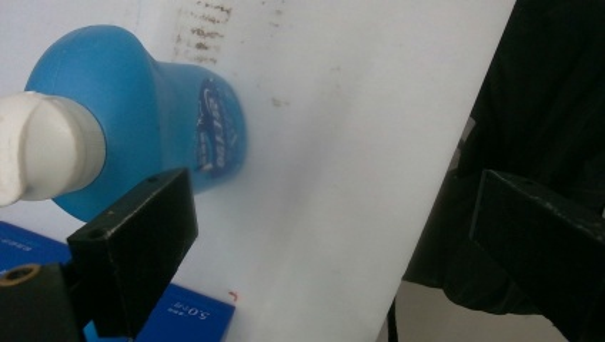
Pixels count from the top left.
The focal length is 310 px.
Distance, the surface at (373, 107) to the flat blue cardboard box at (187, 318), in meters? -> approximately 0.241 meters
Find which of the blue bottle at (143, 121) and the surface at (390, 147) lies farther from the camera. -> the surface at (390, 147)
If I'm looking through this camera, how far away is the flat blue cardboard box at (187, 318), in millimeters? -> approximately 263 millimeters
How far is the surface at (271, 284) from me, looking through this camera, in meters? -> approximately 0.293 meters
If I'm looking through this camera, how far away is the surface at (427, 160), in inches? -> approximately 10.7 inches
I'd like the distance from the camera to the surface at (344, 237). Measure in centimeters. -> approximately 28.3 centimeters
